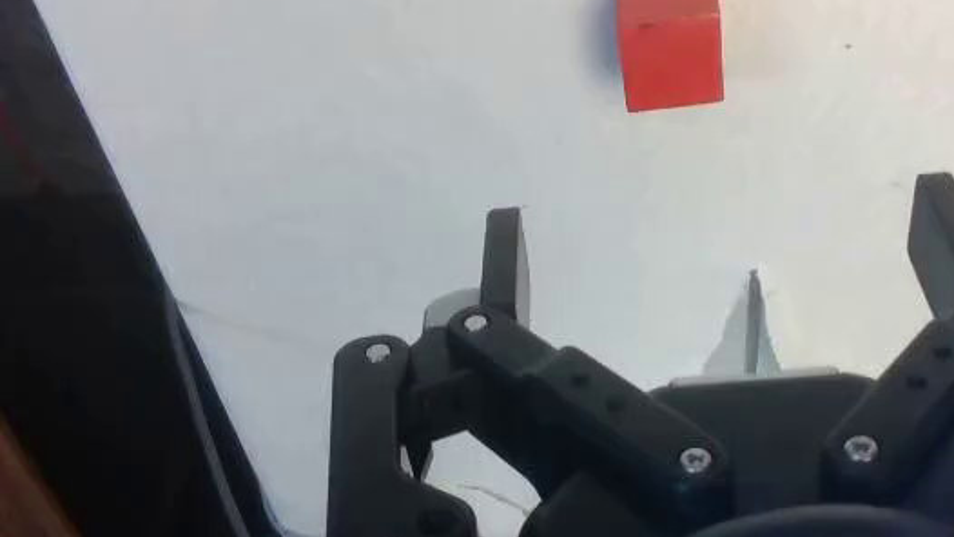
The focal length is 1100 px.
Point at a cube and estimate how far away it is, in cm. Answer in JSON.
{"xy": [668, 33], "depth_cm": 52.4}
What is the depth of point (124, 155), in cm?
65.2
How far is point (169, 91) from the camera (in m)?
0.620
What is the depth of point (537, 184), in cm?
65.7
